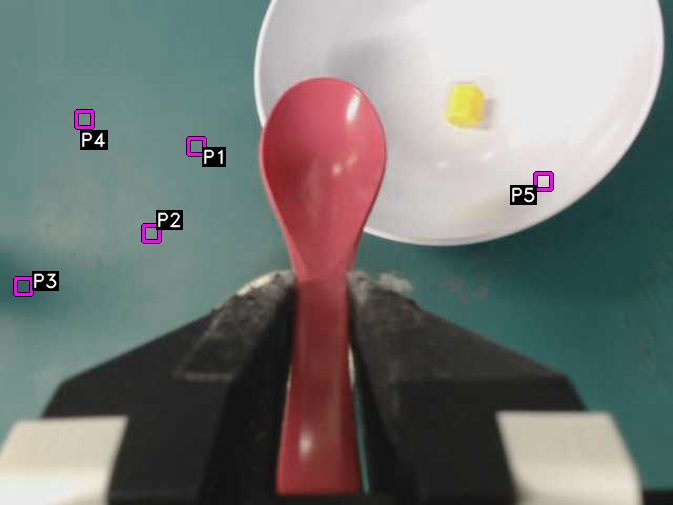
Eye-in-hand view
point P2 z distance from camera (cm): 34.5
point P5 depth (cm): 27.3
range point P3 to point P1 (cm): 11.6
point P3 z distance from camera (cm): 35.5
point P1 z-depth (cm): 34.9
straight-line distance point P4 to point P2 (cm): 7.9
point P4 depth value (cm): 36.8
